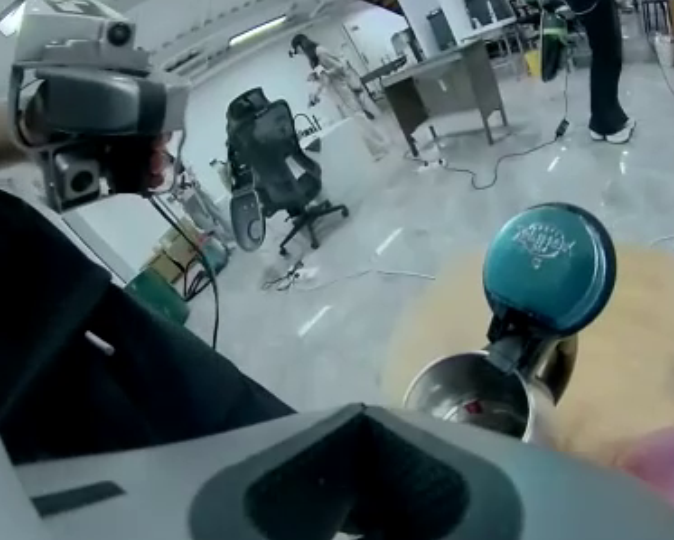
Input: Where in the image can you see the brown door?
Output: The camera can't see the brown door from here.
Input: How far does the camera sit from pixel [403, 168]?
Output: 7.7 ft
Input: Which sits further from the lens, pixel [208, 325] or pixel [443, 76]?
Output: pixel [208, 325]
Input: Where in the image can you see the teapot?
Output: [468, 391]
